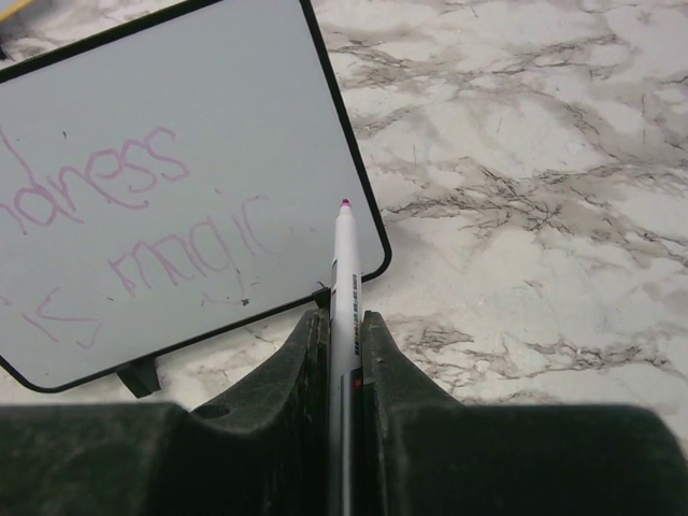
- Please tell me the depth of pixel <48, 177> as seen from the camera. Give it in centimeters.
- 28.7cm.
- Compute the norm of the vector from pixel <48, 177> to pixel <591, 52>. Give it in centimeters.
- 46.5cm.
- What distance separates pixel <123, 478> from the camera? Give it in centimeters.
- 3.2cm.
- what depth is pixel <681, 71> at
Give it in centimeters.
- 41.4cm.
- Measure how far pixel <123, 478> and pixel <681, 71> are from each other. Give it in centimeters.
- 53.6cm.
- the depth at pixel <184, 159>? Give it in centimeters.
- 29.2cm.
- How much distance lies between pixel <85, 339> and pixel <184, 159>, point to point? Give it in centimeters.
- 16.2cm.
